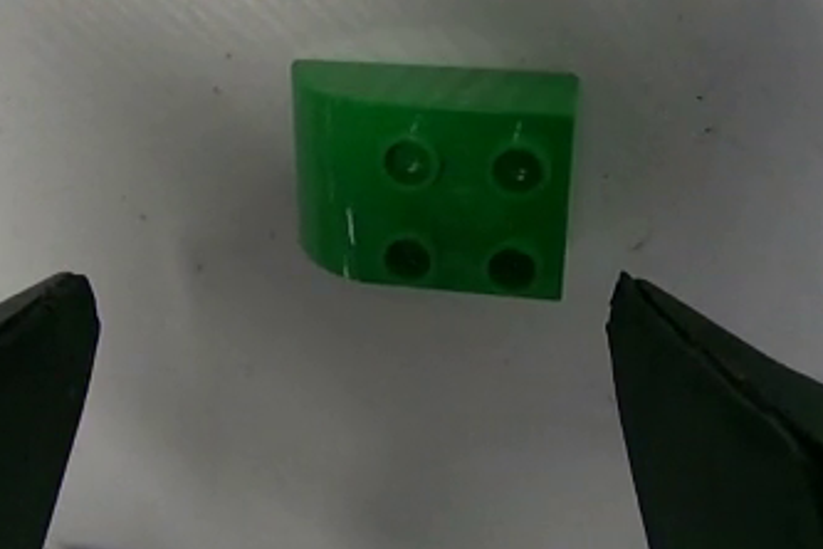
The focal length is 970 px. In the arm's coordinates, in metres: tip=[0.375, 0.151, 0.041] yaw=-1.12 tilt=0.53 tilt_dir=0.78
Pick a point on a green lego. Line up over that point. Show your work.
Green lego: pixel (431, 169)
Where the gripper would land: (360, 276)
Gap right in the picture ≈ 0.011 m
Gap up in the picture ≈ 0.020 m
Picture right, in the arm's axes = (cos(yaw), sin(yaw)) = (cos(-1.12), sin(-1.12)) = (0.436, -0.900)
Picture up, in the arm's axes = (-sin(yaw), cos(yaw)) = (0.900, 0.436)
Move = gap right × picture right + gap up × picture up = 0.011 × (0.436, -0.900) + 0.020 × (0.900, 0.436) = (0.023, -0.001) m
Goal = tip + move = (0.375, 0.151) + (0.023, -0.001) = (0.398, 0.150) m
Length of the move = √(0.023² + (-0.001)²) = 0.023 m
Lined up to begin with (within 0.02 m)? 0.023 ≥ 0.02, so no
